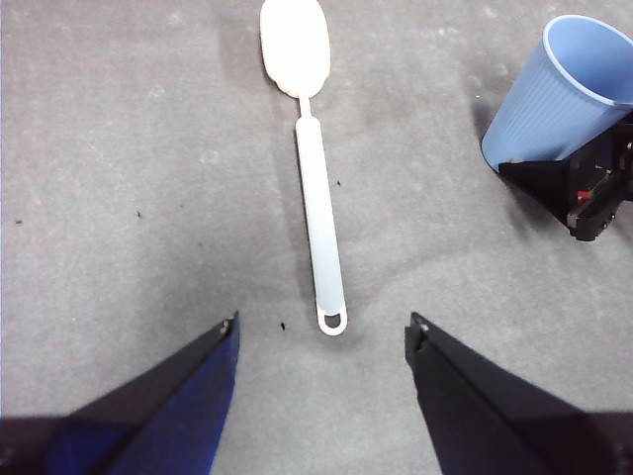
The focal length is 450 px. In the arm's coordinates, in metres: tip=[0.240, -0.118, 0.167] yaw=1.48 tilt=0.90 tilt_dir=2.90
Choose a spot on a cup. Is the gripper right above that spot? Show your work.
Cup: at (554, 99)
Where the gripper would land: (276, 414)
Offset right in the picture ≈ 0.163 m
Offset up in the picture ≈ 0.183 m
Picture right, in the arm's axes = (cos(yaw), sin(yaw)) = (cos(1.48), sin(1.48)) = (0.091, 0.996)
Picture up, in the arm's axes = (-sin(yaw), cos(yaw)) = (-0.996, 0.091)
Move = offset right × picture right + offset up × picture up = 0.163 × (0.091, 0.996) + 0.183 × (-0.996, 0.091) = (-0.167, 0.179) m
New position = tip + move = (0.240, -0.118) + (-0.167, 0.179) = (0.073, 0.061) m
Length of the move = √((-0.167)² + 0.179²) = 0.245 m
Lined up (within 0.02 m)? 0.245 ≥ 0.02, so no
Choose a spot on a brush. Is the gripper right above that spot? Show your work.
Brush: at (318, 218)
Where the gripper would land: (276, 414)
Offset right in the picture ≈ 0.021 m
Offset up in the picture ≈ 0.124 m
Picture right, in the arm's axes = (cos(yaw), sin(yaw)) = (cos(1.48), sin(1.48)) = (0.091, 0.996)
Picture up, in the arm's axes = (-sin(yaw), cos(yaw)) = (-0.996, 0.091)
Move = offset right × picture right + offset up × picture up = 0.021 × (0.091, 0.996) + 0.124 × (-0.996, 0.091) = (-0.122, 0.032) m
New position = tip + move = (0.240, -0.118) + (-0.122, 0.032) = (0.118, -0.086) m
Length of the move = √((-0.122)² + 0.032²) = 0.126 m
Lined up (within 0.02 m)? 0.126 ≥ 0.02, so no
